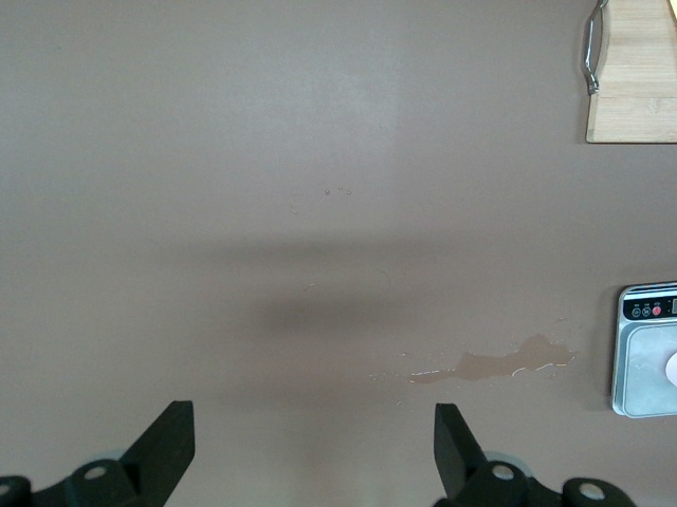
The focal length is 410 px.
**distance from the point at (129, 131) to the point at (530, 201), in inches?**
20.8 inches

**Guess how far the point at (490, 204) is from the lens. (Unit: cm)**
54.9 centimetres

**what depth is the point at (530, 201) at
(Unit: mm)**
550 millimetres

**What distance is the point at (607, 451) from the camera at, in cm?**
64.7 centimetres

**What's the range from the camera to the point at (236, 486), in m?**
0.633 metres

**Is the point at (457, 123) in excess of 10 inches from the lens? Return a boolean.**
true

